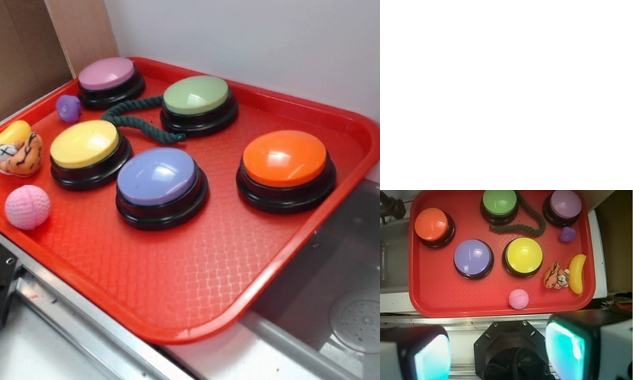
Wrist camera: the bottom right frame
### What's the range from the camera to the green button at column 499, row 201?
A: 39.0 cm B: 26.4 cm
B

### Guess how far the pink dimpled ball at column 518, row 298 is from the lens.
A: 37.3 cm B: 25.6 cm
B

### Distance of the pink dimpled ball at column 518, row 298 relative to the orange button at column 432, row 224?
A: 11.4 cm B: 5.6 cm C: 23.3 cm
C

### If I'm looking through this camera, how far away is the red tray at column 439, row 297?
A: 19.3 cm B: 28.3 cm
B

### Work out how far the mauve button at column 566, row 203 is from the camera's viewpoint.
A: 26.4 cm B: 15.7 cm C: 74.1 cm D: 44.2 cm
A

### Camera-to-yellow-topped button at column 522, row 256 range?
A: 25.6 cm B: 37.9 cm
A

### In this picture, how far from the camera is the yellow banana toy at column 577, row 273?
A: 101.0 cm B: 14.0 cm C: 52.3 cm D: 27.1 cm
D

